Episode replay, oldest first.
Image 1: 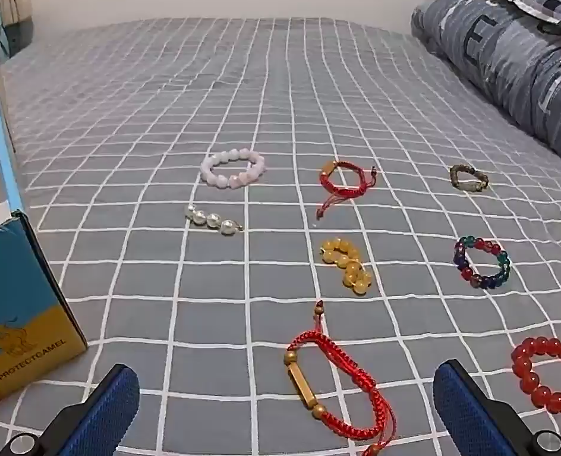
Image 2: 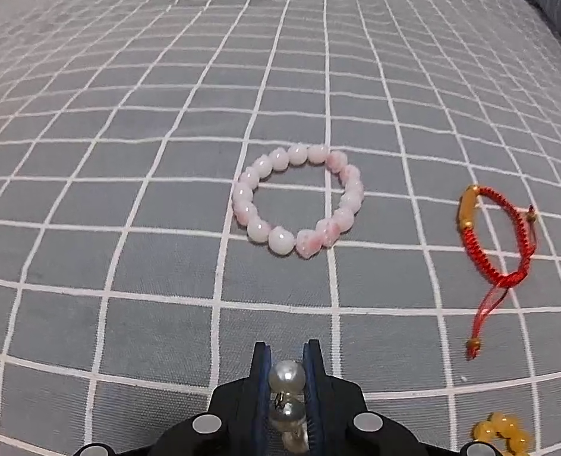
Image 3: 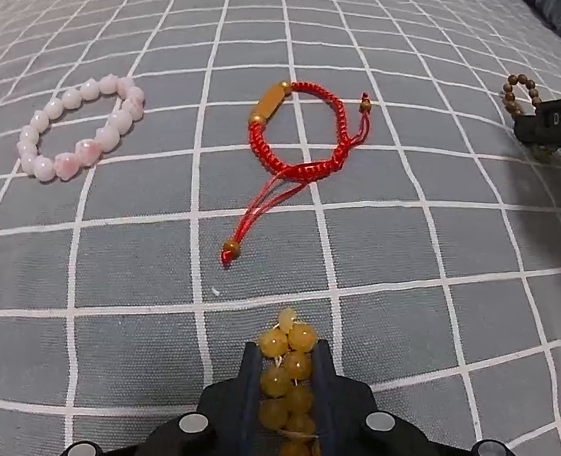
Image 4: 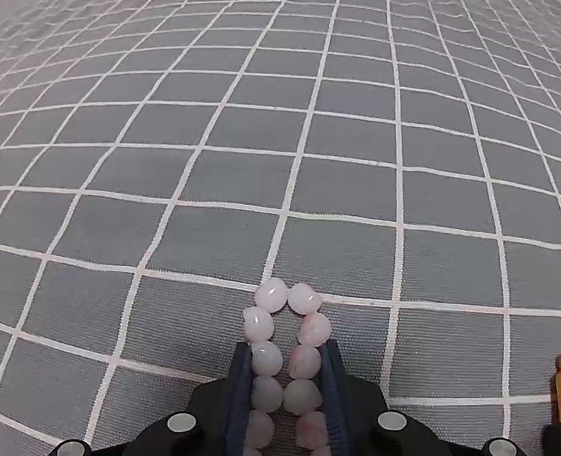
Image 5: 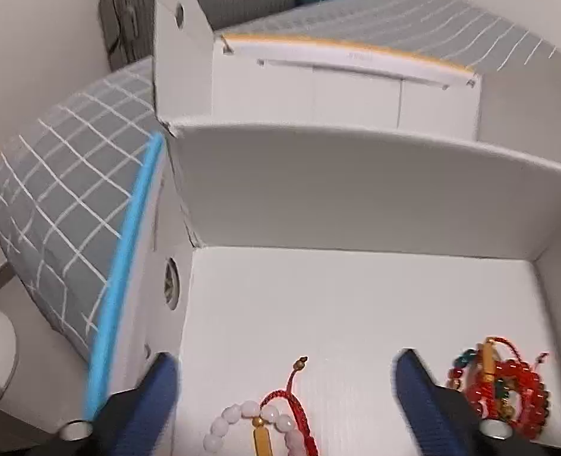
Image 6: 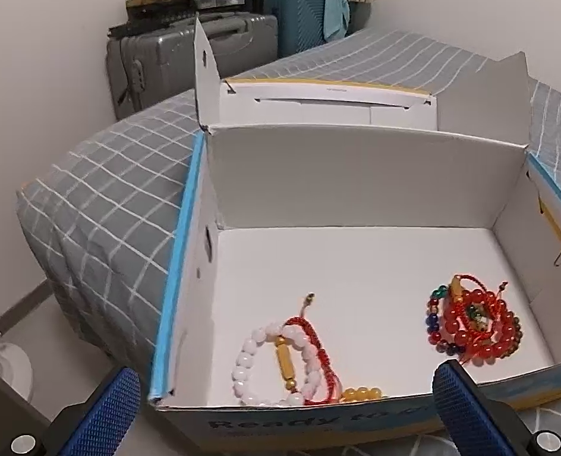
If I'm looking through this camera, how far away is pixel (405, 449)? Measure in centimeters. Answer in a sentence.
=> The distance between the camera and pixel (405, 449) comes out to 21.7 centimeters.
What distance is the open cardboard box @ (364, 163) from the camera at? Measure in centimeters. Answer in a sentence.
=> Judging by eye, the open cardboard box @ (364, 163) is 33.1 centimeters from the camera.
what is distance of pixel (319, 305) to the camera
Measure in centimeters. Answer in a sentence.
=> From the viewpoint of this photo, pixel (319, 305) is 31.1 centimeters away.
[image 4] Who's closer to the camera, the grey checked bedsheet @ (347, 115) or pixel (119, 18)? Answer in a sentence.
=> Of the two, the grey checked bedsheet @ (347, 115) and pixel (119, 18), the one nearest the camera is the grey checked bedsheet @ (347, 115).
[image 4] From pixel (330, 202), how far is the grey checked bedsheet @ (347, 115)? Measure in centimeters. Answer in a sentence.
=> distance from pixel (330, 202) to the grey checked bedsheet @ (347, 115) is roughly 6.5 centimeters
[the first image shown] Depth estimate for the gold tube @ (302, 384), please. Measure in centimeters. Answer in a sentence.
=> The camera sees the gold tube @ (302, 384) at a depth of 18.4 centimeters.
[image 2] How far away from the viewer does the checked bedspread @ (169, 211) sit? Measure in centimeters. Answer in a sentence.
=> Measured from the camera, the checked bedspread @ (169, 211) is 17.7 centimeters away.
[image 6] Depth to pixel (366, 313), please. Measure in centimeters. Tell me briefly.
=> Pixel (366, 313) lies at roughly 30.6 centimeters from the camera.
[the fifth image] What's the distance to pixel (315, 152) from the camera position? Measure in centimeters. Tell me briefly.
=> Measured from the camera, pixel (315, 152) is 21.4 centimeters away.
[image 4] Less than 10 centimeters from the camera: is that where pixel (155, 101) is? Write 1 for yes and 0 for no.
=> 0
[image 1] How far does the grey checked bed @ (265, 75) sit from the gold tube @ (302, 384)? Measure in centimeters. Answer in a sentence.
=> A straight line from the gold tube @ (302, 384) to the grey checked bed @ (265, 75) would be 69.7 centimeters long.
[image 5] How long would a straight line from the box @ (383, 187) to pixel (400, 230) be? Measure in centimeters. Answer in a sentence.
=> The box @ (383, 187) and pixel (400, 230) sit about 5.1 centimeters from each other.
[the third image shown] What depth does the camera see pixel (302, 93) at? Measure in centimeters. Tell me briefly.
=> Along the camera's viewing axis, pixel (302, 93) is 19.2 centimeters out.
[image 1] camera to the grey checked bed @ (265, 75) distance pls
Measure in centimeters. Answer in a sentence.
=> From the lens, the grey checked bed @ (265, 75) is about 74.1 centimeters away.
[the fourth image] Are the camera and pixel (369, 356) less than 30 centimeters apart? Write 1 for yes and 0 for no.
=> 1
